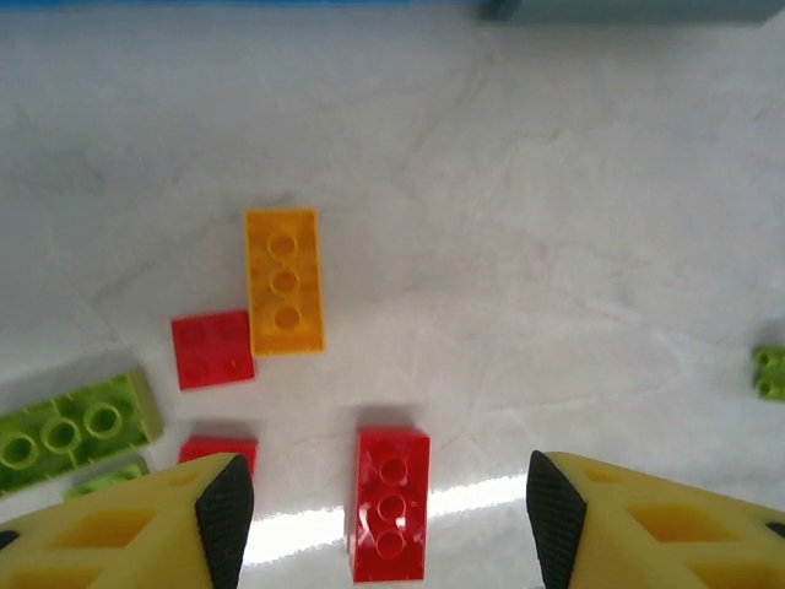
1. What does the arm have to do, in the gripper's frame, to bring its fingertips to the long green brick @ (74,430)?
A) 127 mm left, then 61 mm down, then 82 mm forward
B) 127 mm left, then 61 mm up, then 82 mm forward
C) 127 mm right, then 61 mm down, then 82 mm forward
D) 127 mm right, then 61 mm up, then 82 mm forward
A) 127 mm left, then 61 mm down, then 82 mm forward
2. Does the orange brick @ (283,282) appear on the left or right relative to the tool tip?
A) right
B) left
B) left
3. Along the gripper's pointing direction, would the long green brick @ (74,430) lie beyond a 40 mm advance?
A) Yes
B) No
A) Yes
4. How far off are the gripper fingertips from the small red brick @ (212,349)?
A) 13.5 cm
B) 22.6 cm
A) 13.5 cm
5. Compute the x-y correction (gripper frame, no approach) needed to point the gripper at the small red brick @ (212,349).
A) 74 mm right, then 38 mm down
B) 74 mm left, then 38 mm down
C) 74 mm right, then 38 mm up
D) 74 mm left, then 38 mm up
B) 74 mm left, then 38 mm down
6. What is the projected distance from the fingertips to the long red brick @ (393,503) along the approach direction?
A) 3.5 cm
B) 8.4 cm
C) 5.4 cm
B) 8.4 cm
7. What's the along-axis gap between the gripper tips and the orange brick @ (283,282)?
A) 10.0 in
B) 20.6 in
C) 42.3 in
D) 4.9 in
D) 4.9 in
